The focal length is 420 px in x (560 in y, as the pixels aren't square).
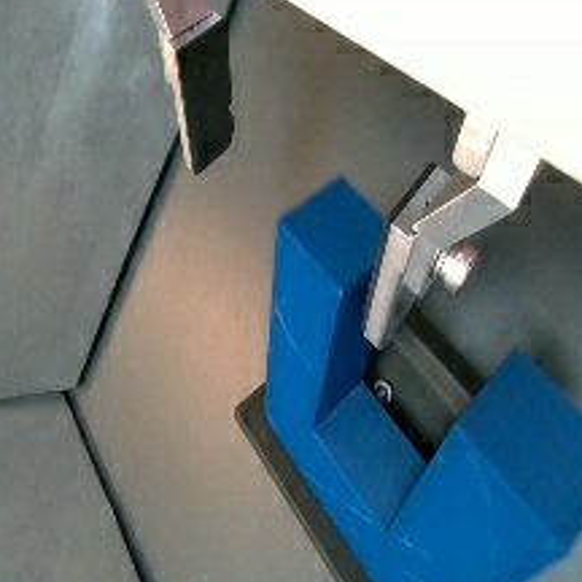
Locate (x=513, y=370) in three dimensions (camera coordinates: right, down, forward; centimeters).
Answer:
(6.1, 1.6, 11.7)

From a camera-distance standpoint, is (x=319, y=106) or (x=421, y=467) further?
(x=319, y=106)

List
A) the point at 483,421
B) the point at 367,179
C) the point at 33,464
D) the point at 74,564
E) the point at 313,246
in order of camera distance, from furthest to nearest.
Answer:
the point at 33,464, the point at 74,564, the point at 367,179, the point at 313,246, the point at 483,421

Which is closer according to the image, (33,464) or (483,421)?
(483,421)

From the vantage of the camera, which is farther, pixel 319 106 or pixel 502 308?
pixel 319 106

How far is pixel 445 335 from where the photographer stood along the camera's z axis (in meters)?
0.20

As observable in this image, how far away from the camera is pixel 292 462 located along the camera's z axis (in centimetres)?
20.2

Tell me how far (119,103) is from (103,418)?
0.601ft

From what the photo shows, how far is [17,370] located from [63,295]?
0.07m

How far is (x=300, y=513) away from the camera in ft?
0.62

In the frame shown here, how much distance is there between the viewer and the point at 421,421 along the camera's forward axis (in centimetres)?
19.6

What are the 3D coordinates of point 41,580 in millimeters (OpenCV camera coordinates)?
(-178, 156, 282)

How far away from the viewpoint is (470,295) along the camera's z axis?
194 millimetres

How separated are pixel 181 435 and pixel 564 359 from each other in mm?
221

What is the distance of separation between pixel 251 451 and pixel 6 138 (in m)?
0.23

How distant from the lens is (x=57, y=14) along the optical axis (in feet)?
0.87

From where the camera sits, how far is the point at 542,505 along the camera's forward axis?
3.87 inches

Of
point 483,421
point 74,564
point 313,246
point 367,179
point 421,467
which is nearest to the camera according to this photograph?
point 483,421

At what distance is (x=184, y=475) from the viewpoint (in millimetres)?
279

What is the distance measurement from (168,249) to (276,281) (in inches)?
6.69

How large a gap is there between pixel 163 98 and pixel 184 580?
0.25 meters

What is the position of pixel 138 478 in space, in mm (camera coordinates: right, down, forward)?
(-114, 105, 303)

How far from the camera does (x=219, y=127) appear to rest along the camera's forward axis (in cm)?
15.2
